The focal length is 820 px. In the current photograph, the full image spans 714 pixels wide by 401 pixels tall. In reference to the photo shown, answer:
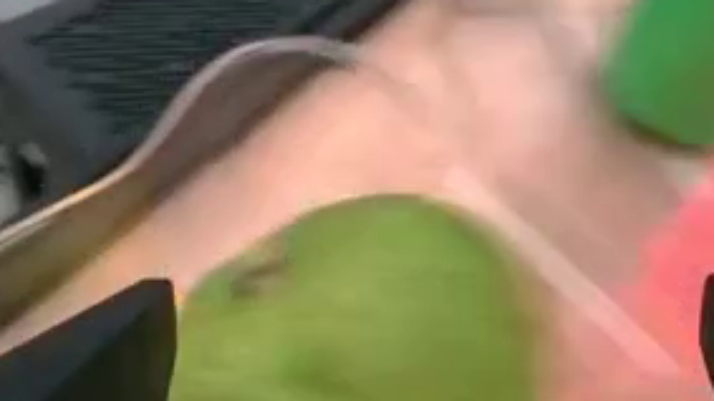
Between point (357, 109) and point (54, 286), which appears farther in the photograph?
point (357, 109)

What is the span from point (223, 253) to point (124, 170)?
4.2 cm

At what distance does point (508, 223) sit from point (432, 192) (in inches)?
1.19

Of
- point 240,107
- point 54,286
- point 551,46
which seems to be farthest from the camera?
point 551,46

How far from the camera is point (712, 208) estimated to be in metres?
0.272

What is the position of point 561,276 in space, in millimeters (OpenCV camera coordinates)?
(74, 27, 296)

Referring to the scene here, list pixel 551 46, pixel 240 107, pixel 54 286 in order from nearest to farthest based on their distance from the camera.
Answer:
pixel 54 286 < pixel 240 107 < pixel 551 46

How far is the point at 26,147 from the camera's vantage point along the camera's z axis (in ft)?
2.369

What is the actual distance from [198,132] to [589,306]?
0.151m

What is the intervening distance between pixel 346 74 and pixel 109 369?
0.857 ft

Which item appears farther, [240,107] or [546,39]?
[546,39]

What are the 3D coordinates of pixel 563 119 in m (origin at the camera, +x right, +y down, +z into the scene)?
(0.088, -0.034, 0.345)

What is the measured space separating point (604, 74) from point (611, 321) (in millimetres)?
122

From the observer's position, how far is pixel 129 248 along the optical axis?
270 millimetres

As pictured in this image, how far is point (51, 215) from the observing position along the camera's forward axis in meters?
0.248

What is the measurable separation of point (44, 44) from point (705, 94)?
554mm

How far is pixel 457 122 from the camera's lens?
0.333 metres

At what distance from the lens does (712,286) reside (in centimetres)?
10.7

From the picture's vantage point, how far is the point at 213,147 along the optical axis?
0.296 metres

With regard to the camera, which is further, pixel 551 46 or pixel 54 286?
pixel 551 46

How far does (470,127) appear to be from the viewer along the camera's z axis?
0.332m

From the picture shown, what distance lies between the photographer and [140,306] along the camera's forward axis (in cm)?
9.6

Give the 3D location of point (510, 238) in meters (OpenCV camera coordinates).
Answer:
(0.057, 0.014, 0.302)
